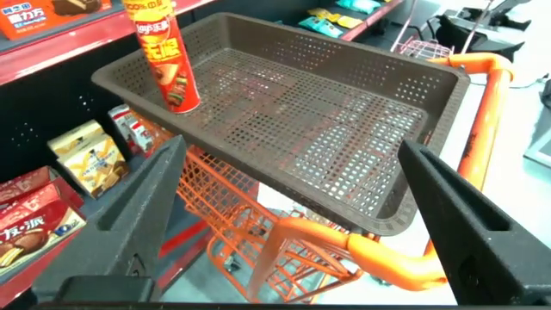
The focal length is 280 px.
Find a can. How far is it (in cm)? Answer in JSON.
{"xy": [164, 56], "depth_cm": 43.7}
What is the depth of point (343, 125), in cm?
48.7
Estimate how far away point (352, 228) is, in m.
0.283
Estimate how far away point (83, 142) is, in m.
0.693
